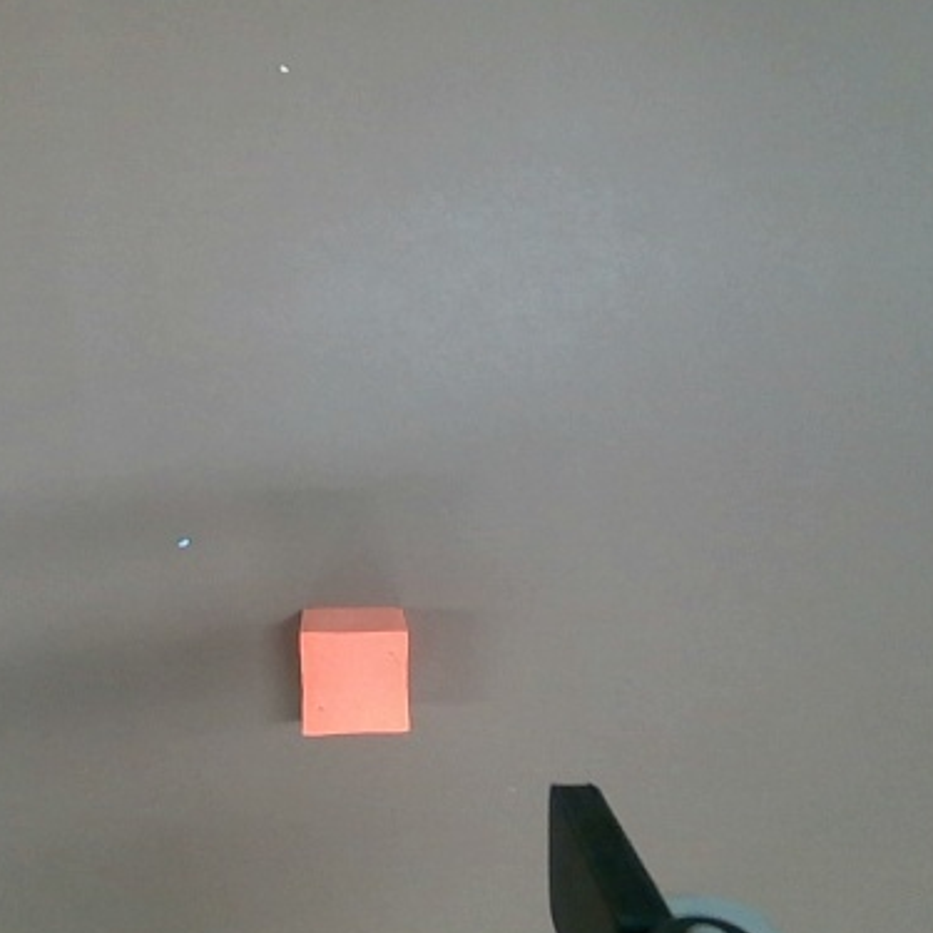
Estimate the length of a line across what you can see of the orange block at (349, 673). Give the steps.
True span ~ 6.2 cm
Endpoints: (299, 673), (409, 673)
Span in pixels = 409 - 299 = 110 px
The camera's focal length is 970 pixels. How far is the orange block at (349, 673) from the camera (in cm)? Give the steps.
Distance from the camera = focal length * true span / span in pixels = 970 * 6.2 / 110 = 54.7 cm
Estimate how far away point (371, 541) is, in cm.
60.4
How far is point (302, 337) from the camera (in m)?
0.59
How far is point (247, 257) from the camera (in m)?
0.59
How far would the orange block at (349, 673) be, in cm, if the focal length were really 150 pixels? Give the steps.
Distance from the camera = focal length * true span / span in pixels = 150 * 6.2 / 110 = 8.5 cm
